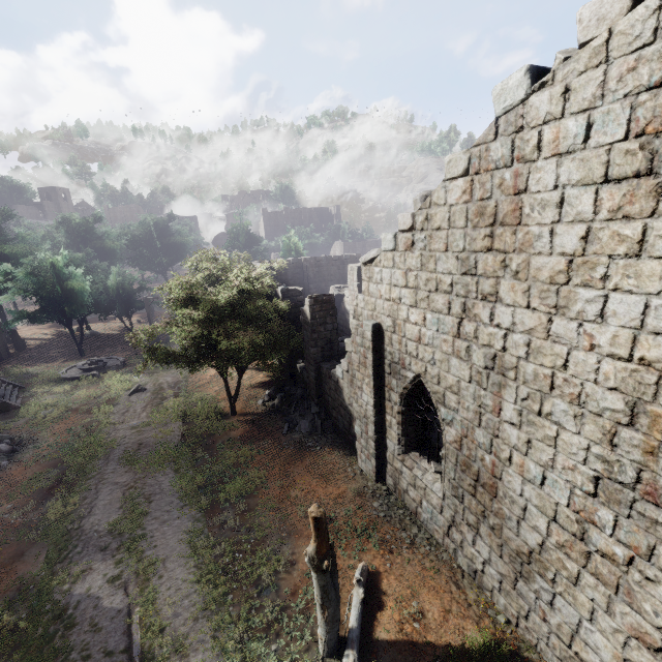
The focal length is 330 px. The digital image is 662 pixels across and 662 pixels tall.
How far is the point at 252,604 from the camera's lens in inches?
320

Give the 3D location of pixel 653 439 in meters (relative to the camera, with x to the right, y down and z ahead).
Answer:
(4.35, 1.46, 4.47)

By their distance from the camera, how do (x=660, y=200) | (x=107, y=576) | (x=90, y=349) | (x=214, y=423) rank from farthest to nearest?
(x=90, y=349) > (x=214, y=423) > (x=107, y=576) > (x=660, y=200)

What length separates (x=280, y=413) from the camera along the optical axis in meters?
17.4

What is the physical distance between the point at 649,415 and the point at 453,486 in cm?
509

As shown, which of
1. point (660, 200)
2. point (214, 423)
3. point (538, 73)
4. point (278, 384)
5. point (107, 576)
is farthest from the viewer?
point (278, 384)

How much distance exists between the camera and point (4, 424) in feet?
57.9

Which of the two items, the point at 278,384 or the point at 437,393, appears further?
the point at 278,384

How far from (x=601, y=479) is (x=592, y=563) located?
5.23ft

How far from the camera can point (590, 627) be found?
5.71m

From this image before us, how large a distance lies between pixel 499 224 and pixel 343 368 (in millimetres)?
8484

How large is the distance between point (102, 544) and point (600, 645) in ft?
40.9

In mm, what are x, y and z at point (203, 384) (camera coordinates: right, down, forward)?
(-8442, 3521, 21875)

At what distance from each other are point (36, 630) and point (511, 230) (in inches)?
541

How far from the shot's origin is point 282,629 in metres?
7.52

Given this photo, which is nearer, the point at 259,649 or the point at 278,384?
the point at 259,649

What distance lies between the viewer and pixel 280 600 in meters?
8.08

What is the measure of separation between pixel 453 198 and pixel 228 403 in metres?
16.3

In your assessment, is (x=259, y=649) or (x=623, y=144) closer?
(x=623, y=144)

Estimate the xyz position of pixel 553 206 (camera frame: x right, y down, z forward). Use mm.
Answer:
(3420, -1912, 5078)

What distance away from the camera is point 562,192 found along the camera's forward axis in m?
4.93

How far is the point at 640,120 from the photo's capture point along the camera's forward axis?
157 inches

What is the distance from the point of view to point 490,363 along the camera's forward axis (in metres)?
6.76
